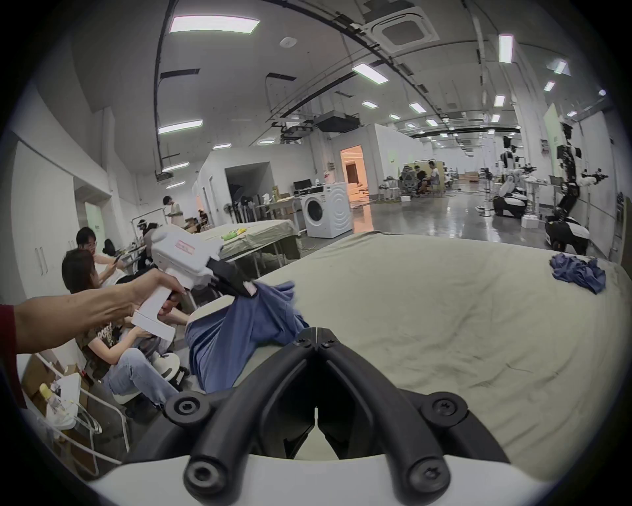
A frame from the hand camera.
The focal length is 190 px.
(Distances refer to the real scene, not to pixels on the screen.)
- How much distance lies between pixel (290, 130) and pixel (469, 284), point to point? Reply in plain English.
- About 25.9 feet apart.
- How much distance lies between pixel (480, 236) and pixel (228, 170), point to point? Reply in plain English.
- About 24.1 feet apart.
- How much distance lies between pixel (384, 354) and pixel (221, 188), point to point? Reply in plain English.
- About 22.7 feet apart.
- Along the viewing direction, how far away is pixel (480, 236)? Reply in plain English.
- Estimated at 6.4 feet.
